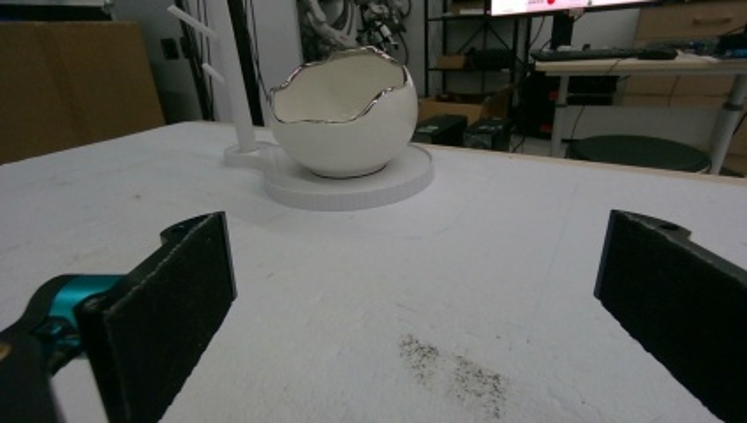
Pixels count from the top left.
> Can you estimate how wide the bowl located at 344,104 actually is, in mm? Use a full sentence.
For the bowl located at 344,104, the width is 121 millimeters.
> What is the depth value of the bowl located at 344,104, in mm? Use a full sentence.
The distance between the lens and the bowl located at 344,104 is 388 millimeters.
